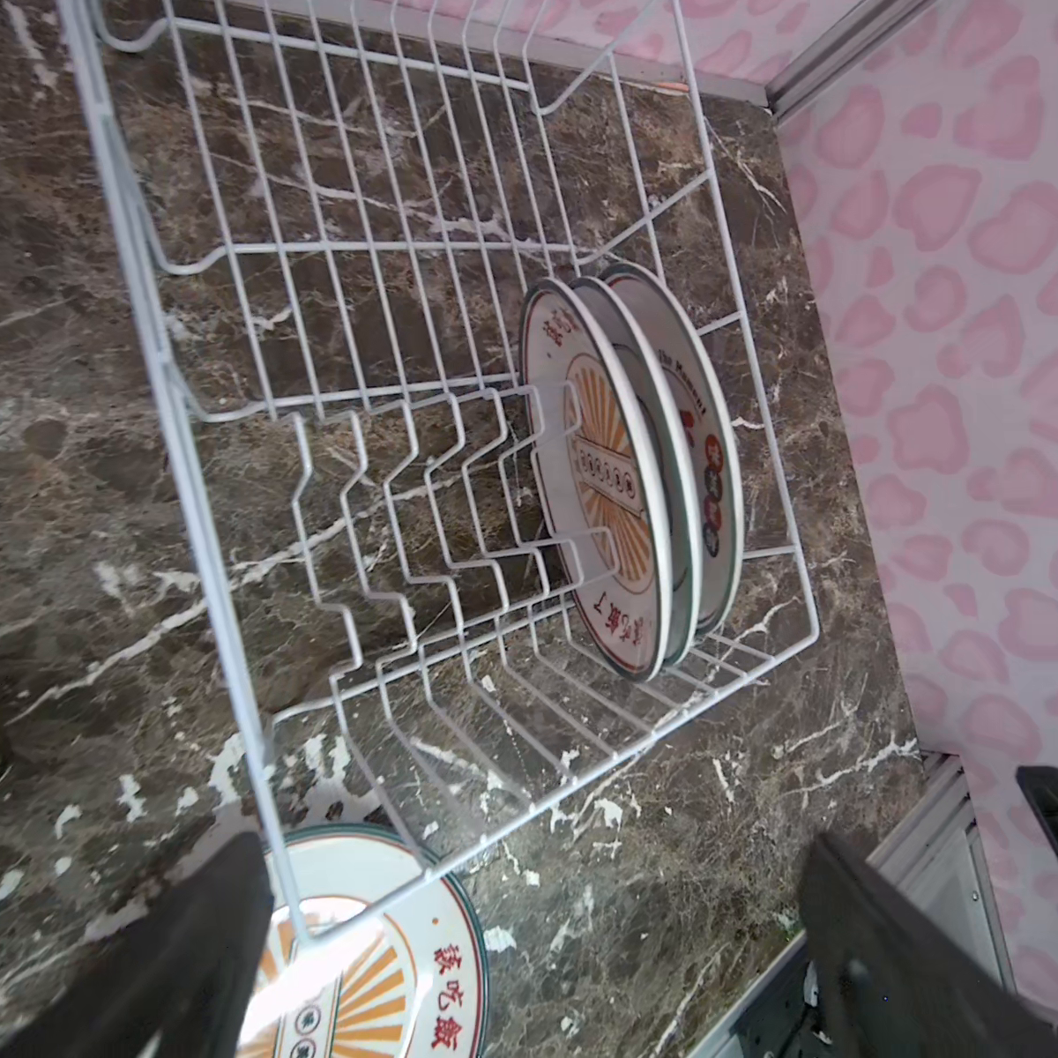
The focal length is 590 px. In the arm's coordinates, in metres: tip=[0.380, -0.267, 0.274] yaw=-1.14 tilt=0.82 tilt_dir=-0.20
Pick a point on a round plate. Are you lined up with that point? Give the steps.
Round plate: at (374, 957)
Where the gripper would land if it went straight down: (267, 704)
Error right in the image ≈ 0.061 m
Error up in the image ≈ -0.127 m
Image right, in the arm's axes = (cos(yaw), sin(yaw)) = (cos(-1.14), sin(-1.14)) = (0.418, -0.909)
Image up, in the arm's axes = (-sin(yaw), cos(yaw)) = (0.909, 0.418)
Move = error right * image right + error up * image up = 0.061 * (0.418, -0.909) + (-0.127) * (0.909, 0.418) = (-0.090, -0.109) m
Goal = tip + move = (0.380, -0.267) + (-0.090, -0.109) = (0.290, -0.376) m
Length of the move = sqrt((-0.090)^2 + (-0.109)^2) = 0.141 m
Lined up (within 0.02 m)? 0.141 >= 0.02, so no
